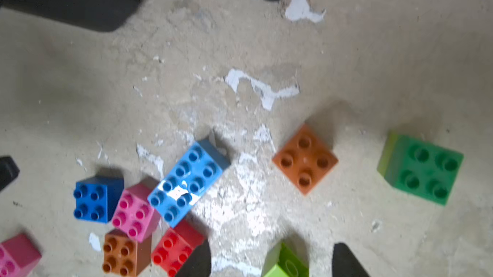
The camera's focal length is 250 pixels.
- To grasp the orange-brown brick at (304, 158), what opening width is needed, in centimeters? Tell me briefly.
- Measured across, the orange-brown brick at (304, 158) comes to 3 cm.
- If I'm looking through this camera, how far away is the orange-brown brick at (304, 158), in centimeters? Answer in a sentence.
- Relative to the camera, the orange-brown brick at (304, 158) sits at a depth of 16 cm.
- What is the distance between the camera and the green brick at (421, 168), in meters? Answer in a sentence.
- From where the picture was taken, the green brick at (421, 168) is about 0.15 m away.
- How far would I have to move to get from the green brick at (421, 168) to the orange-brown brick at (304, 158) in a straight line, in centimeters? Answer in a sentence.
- In the real scene, the green brick at (421, 168) and the orange-brown brick at (304, 158) are separated by 7 cm, point to point.
